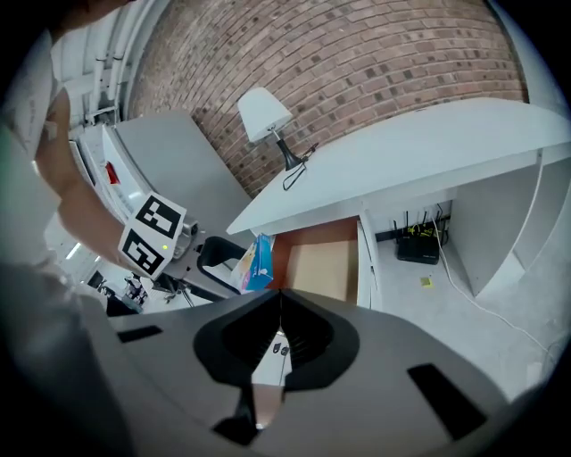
Camera-wise, the lamp at 265,112 or the surface at 297,297, which is closer?
Answer: The surface at 297,297
Find the depth of the open drawer at 326,268. Answer in centimeters.
Answer: 39.9 cm
How far into the scene is the surface at 174,151, counting from the camera in centimeters?
Answer: 57.5 cm
I'd like to know the distance between the open drawer at 326,268 and the lamp at 265,112. Answer in centimeters.
Answer: 59.4 cm
Distance, the surface at 174,151 to the surface at 318,129 in centimeters?
Answer: 79.7 cm
